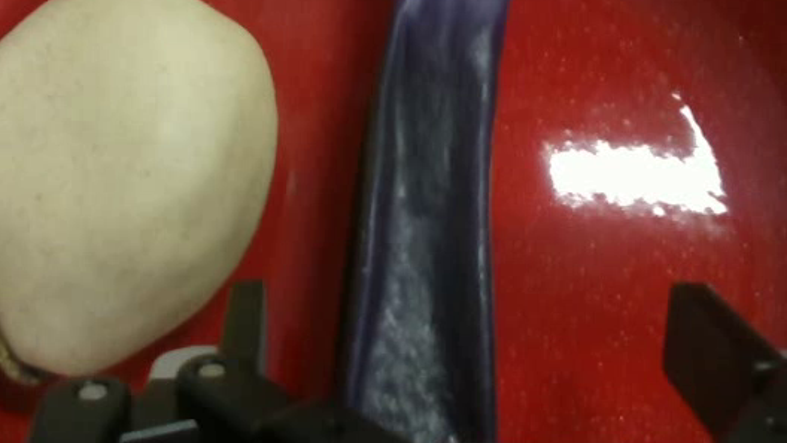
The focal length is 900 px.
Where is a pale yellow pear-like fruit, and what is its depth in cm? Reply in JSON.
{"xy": [109, 176], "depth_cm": 19.0}
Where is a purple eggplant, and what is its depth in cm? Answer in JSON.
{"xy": [446, 161], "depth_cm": 21.1}
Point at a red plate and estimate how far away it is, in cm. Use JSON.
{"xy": [625, 55], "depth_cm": 25.4}
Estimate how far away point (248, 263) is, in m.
0.242
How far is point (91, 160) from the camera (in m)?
0.192
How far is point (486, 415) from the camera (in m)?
0.196
